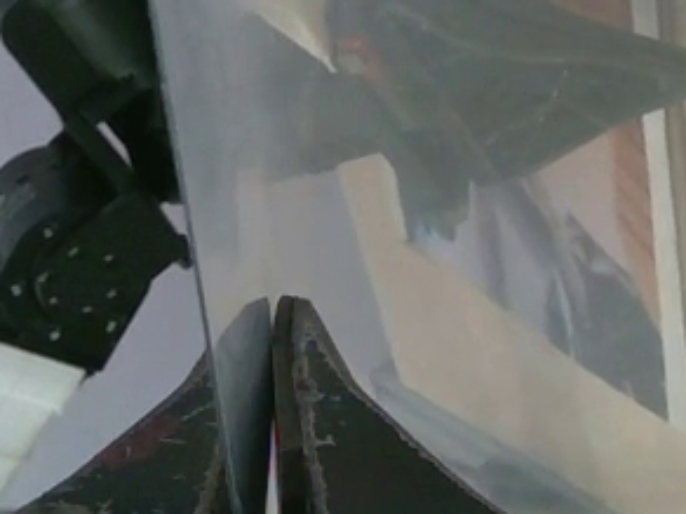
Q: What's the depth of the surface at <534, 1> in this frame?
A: Close to 0.386 m.
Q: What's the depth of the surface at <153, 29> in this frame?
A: Close to 0.356 m.
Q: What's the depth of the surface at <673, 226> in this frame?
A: Close to 0.425 m.
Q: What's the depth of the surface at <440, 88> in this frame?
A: Close to 0.389 m.
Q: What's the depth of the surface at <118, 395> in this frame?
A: Close to 0.855 m.
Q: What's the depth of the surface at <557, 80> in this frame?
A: Close to 0.388 m.
